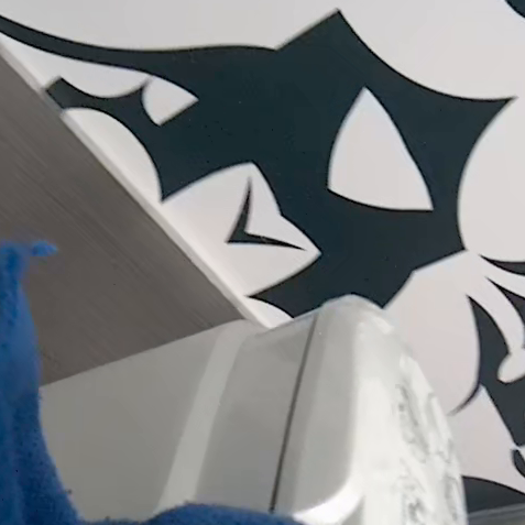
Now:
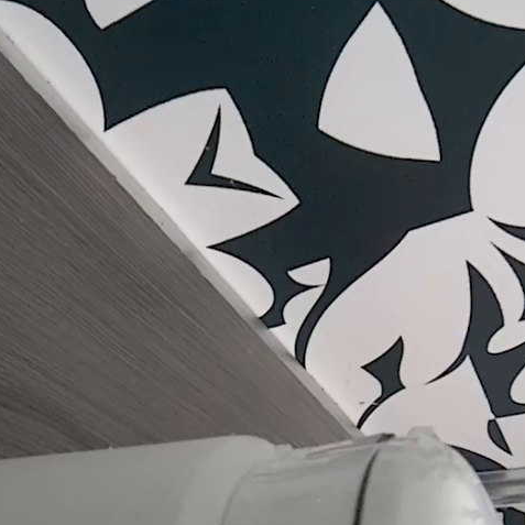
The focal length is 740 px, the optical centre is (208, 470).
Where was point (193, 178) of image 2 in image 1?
[232, 237]
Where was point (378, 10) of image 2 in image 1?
[367, 94]
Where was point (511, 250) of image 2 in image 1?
[504, 283]
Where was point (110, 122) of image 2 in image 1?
[165, 195]
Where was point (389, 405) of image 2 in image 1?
hidden
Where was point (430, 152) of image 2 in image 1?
[423, 203]
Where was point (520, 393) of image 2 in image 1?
out of view
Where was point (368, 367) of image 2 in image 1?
hidden
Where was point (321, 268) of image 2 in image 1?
hidden
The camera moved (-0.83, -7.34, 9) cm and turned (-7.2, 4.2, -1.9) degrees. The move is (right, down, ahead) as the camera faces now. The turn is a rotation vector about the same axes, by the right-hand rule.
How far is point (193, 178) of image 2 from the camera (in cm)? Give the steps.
Match in image 1: (232, 237)
Lens distortion: small, but non-square pixels can throw off triangulation
Estimated depth ≈ 49.9 cm
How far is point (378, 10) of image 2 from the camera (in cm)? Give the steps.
Match in image 1: (367, 94)
Lens distortion: small, but non-square pixels can throw off triangulation
Estimated depth ≈ 38.2 cm
